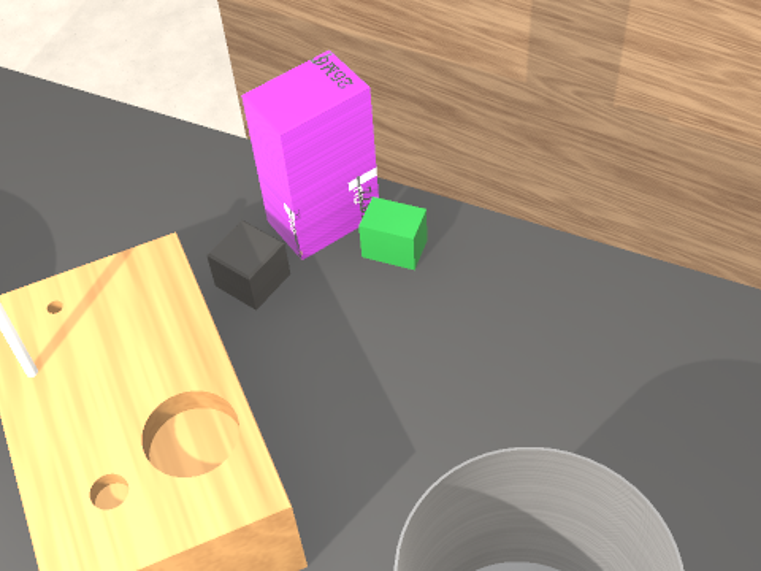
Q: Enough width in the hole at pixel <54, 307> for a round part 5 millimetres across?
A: yes
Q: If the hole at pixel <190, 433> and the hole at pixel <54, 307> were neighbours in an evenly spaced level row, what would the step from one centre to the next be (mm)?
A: 92 millimetres
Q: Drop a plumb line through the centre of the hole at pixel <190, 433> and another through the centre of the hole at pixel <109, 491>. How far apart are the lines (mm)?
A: 38 millimetres
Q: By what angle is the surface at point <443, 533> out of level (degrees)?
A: 88 deg
